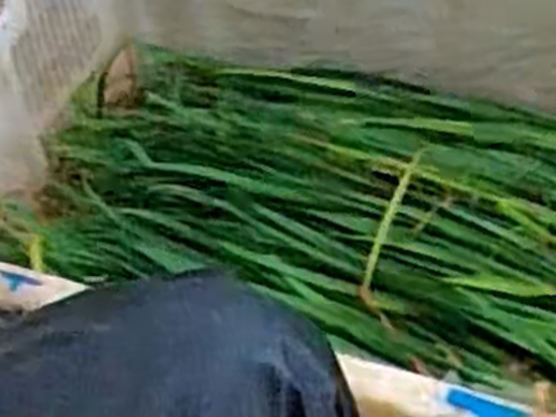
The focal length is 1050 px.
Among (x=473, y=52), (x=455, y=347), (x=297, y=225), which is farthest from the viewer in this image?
(x=473, y=52)

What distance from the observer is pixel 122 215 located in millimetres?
809

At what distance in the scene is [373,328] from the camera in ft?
2.24

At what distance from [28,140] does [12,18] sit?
0.358 feet

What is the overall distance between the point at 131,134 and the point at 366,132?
197 mm

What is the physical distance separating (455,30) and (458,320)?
332 millimetres

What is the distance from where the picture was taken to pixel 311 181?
78.5 cm

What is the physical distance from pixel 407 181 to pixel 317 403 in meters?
0.36

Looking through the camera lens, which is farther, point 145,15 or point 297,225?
point 145,15

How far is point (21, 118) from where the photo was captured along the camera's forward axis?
0.91 meters

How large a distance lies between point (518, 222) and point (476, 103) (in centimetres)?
20.9

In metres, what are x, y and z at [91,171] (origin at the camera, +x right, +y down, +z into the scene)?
(-0.156, -0.032, 0.911)

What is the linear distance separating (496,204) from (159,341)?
38.6 centimetres

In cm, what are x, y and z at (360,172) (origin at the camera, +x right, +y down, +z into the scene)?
(6.2, -2.7, 78.8)

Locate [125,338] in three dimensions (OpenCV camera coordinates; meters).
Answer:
(-0.061, 0.052, 0.435)

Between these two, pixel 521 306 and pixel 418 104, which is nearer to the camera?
pixel 521 306

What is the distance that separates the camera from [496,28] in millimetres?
906

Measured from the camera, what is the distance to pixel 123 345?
433mm

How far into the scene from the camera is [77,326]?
0.45m

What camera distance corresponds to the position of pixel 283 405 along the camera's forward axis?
1.414 feet

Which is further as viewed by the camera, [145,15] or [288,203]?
[145,15]

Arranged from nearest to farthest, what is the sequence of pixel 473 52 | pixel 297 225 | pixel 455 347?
pixel 455 347 → pixel 297 225 → pixel 473 52

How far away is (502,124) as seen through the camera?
2.926 ft
